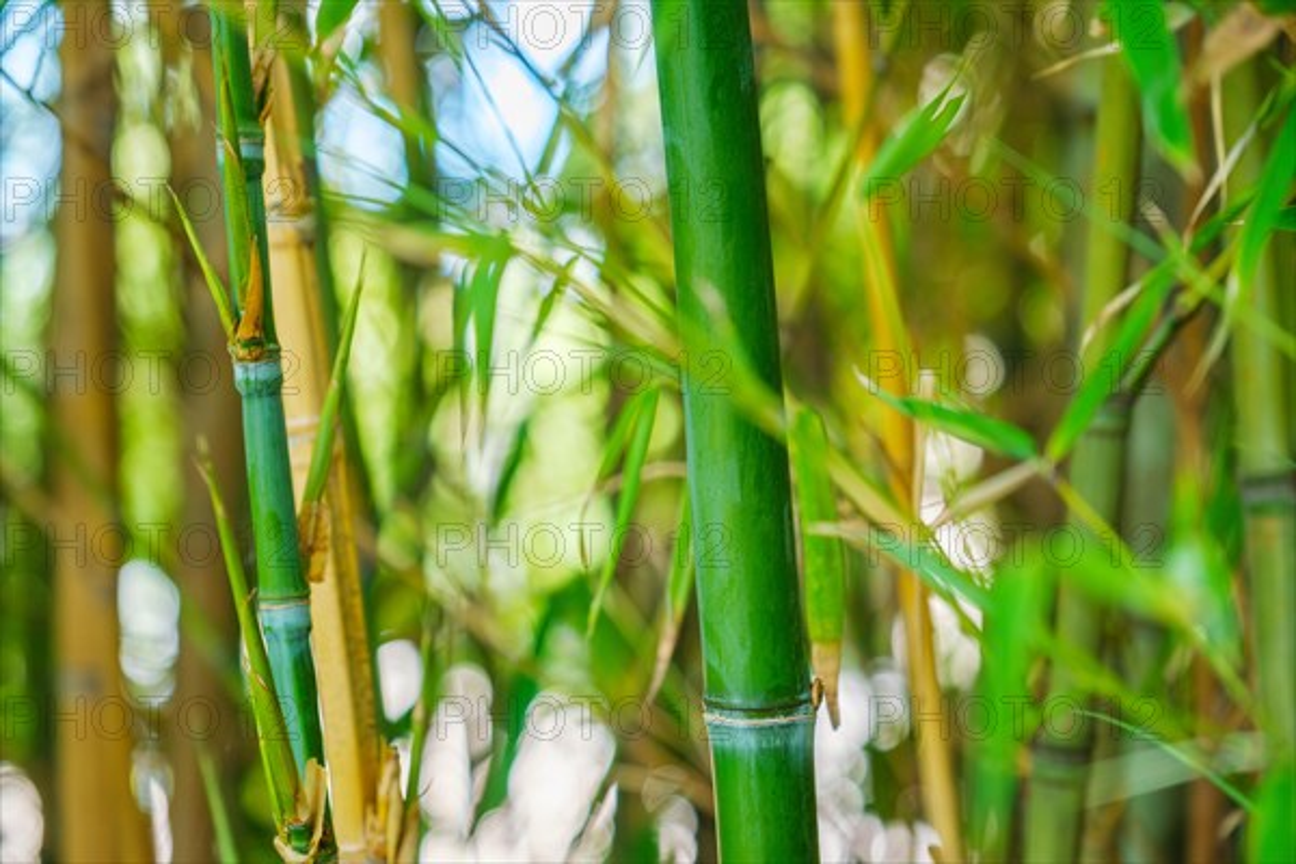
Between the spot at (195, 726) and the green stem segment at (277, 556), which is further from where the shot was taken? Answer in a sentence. Of the green stem segment at (277, 556) and the spot at (195, 726), the camera is farther from the spot at (195, 726).
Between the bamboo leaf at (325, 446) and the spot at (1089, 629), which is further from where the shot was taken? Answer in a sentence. Of the spot at (1089, 629) and the bamboo leaf at (325, 446), the camera is farther from the spot at (1089, 629).
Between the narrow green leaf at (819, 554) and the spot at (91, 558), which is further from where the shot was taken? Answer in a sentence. Of the spot at (91, 558) and the narrow green leaf at (819, 554), the camera is farther from the spot at (91, 558).
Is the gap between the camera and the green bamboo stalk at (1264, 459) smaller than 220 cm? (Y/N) Y.
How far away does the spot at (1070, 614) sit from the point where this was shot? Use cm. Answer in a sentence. From the viewpoint of this photo, the spot at (1070, 614) is 135.8 cm away.
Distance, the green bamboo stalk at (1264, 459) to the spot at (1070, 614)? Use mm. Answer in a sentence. The real-world distance between the green bamboo stalk at (1264, 459) and the spot at (1070, 614) is approximately 152 mm.
